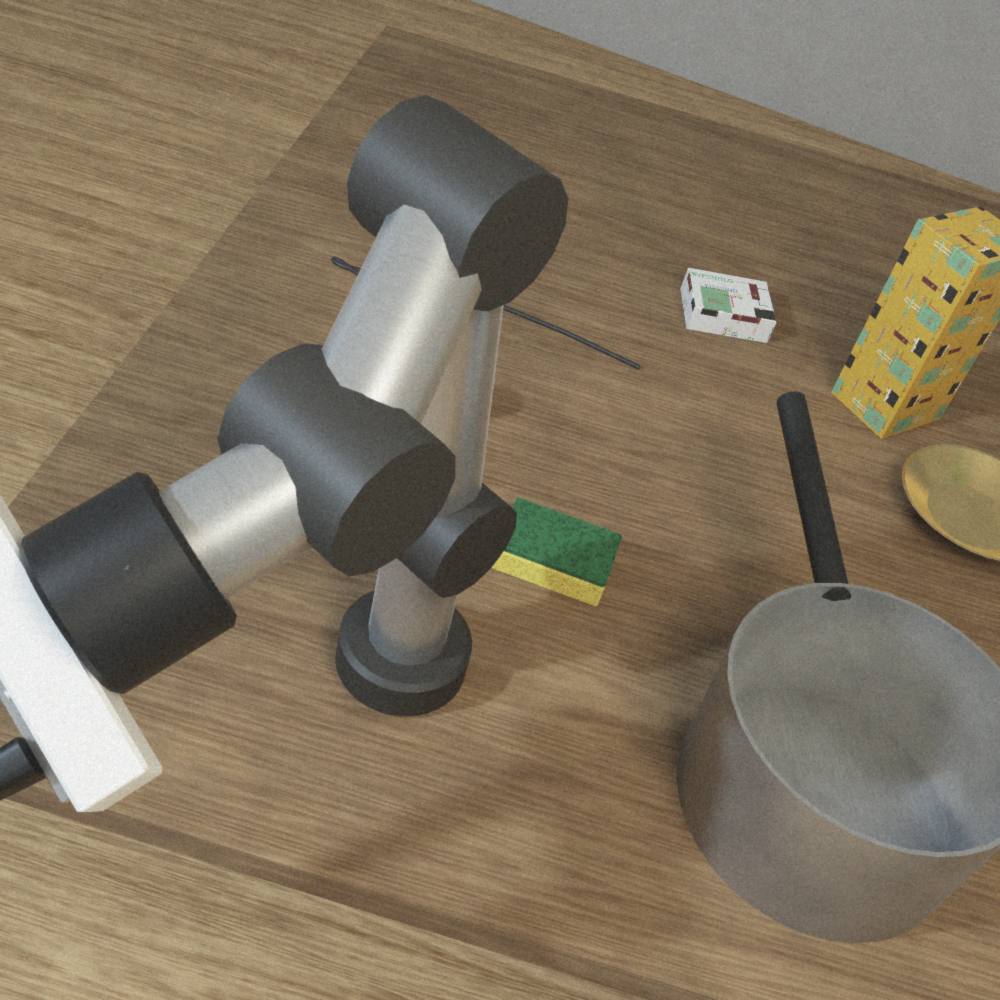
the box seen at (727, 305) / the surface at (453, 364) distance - 652 millimeters
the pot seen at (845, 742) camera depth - 844 millimeters
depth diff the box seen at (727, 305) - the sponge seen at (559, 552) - 287 millimeters
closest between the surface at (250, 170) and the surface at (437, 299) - the surface at (437, 299)
